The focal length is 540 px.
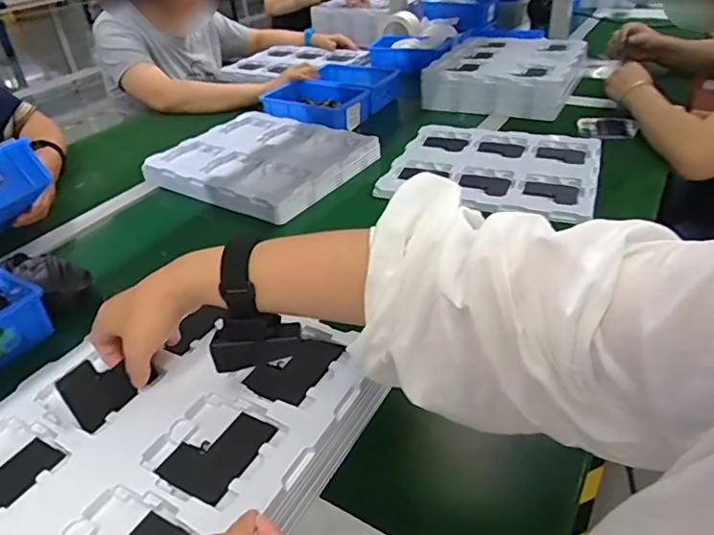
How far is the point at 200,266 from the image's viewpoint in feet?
1.407

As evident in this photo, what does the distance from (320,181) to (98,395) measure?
1.642 feet

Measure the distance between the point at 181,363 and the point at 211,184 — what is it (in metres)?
0.429

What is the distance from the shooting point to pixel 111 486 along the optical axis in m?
0.402

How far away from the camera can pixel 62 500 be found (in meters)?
0.397

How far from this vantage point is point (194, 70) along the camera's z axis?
1456mm

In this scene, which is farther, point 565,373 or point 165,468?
point 165,468

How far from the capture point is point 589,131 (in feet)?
3.222

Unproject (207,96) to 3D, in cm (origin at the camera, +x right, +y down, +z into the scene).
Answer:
(-32.1, -36.9, 116.2)

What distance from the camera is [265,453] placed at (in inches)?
16.41

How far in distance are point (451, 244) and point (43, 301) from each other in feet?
1.674

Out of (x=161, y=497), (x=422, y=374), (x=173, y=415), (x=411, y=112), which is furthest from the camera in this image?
(x=411, y=112)

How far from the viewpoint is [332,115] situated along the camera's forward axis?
108.2 centimetres

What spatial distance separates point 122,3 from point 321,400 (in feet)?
4.139

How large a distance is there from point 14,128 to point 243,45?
30.78 inches

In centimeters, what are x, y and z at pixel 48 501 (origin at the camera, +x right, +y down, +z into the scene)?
(-22.7, 17.3, 39.7)

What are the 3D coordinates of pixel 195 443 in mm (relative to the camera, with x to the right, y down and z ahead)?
(-130, 142, 434)

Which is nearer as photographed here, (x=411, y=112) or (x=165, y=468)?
(x=165, y=468)

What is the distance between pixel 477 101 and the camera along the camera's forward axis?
1.101 metres

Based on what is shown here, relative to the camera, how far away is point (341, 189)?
886mm

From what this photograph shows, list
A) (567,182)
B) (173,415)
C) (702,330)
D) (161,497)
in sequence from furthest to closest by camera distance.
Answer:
(567,182)
(173,415)
(161,497)
(702,330)

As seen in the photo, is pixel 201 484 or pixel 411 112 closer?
pixel 201 484

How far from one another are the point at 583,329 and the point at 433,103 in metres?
0.921
